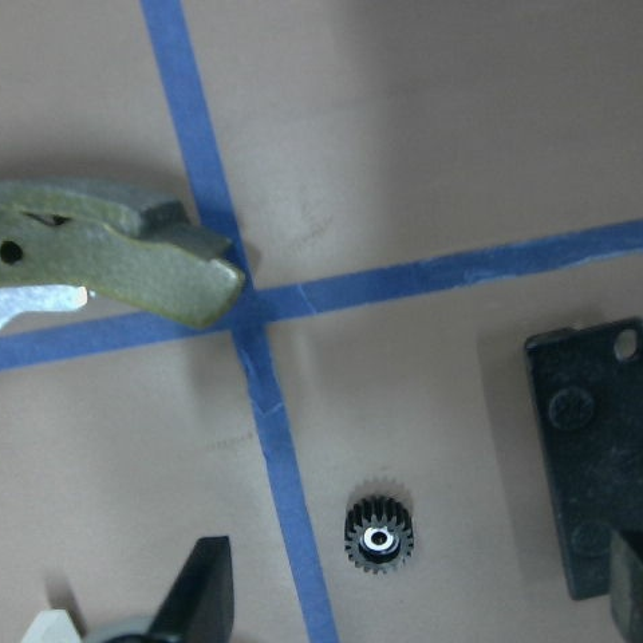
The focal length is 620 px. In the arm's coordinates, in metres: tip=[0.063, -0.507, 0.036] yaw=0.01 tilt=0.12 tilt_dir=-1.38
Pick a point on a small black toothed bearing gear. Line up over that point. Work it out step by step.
Small black toothed bearing gear: pixel (379, 525)
Spot straight below the gripper: (406, 477)
Error right in the image ≈ -0.009 m
Error up in the image ≈ -0.012 m
Image right, in the arm's axes = (cos(yaw), sin(yaw)) = (cos(0.01), sin(0.01)) = (1.000, 0.010)
Image up, in the arm's axes = (-sin(yaw), cos(yaw)) = (-0.010, 1.000)
Move = error right * image right + error up * image up = -0.009 * (1.000, 0.010) + (-0.012) * (-0.010, 1.000) = (-0.009, -0.012) m
Goal = tip + move = (0.063, -0.507) + (-0.009, -0.012) = (0.054, -0.519) m
Distance to move = sqrt((-0.009)^2 + (-0.012)^2) = 0.015 m
Lined up already (within 0.02 m)? 0.015 < 0.02, so yes
